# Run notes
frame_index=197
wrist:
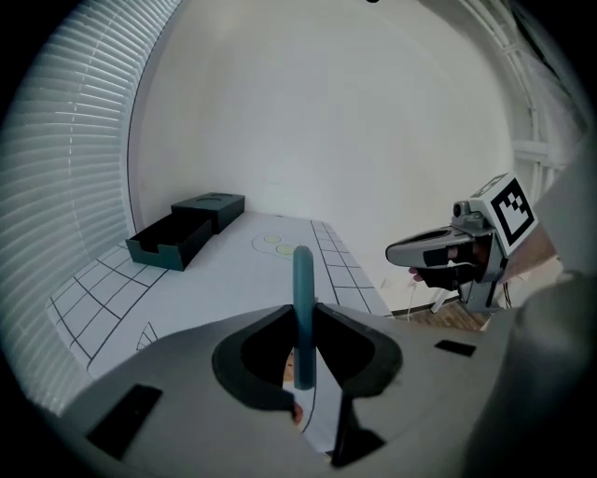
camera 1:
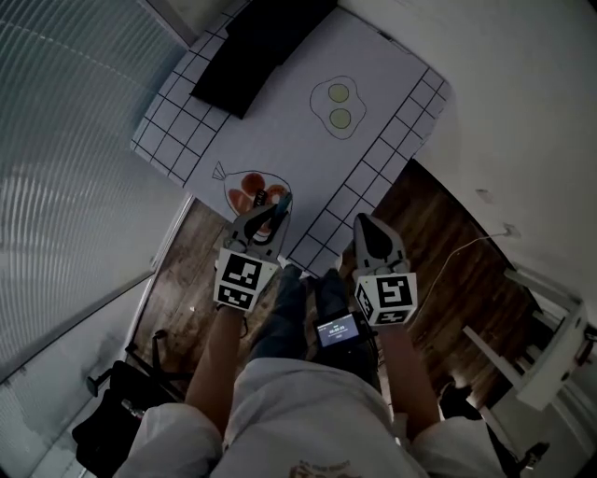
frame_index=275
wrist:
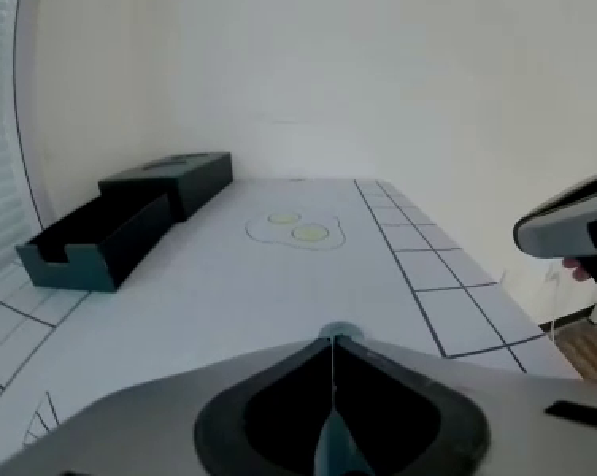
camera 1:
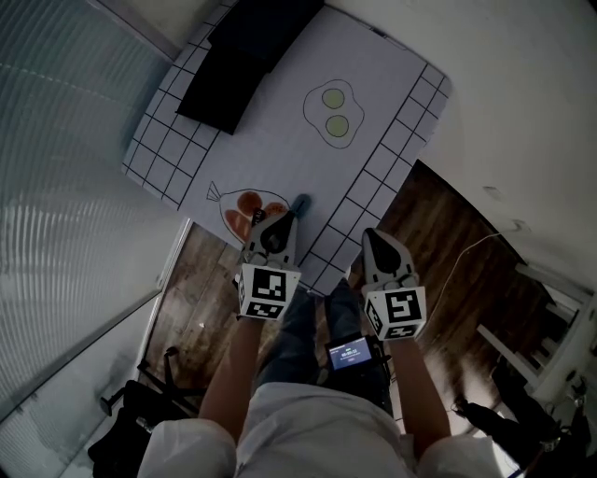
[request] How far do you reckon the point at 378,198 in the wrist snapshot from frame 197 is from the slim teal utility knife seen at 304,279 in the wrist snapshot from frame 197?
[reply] roughly 61.8 cm
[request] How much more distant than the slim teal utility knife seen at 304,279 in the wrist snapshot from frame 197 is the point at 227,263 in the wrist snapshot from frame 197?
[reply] by 14.8 cm
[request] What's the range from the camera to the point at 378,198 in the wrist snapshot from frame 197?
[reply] Somewhere near 56.8 cm.
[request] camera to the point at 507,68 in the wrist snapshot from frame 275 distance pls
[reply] Close to 37.4 cm.
